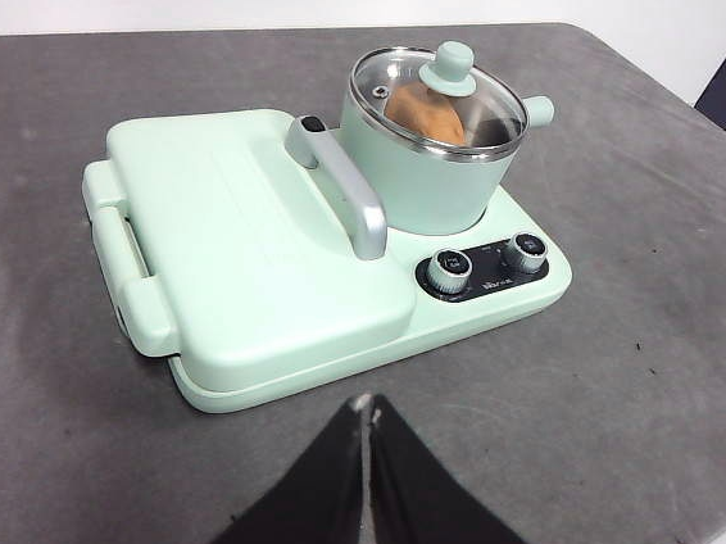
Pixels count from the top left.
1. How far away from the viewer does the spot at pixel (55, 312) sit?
43.9 cm
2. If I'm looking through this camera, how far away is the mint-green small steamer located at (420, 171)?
45.6 cm
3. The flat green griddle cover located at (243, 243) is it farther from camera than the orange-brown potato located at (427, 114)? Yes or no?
no
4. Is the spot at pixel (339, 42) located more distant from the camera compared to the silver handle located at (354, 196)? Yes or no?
yes
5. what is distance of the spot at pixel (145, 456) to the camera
38.1 cm
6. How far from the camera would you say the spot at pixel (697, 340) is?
56.4 cm
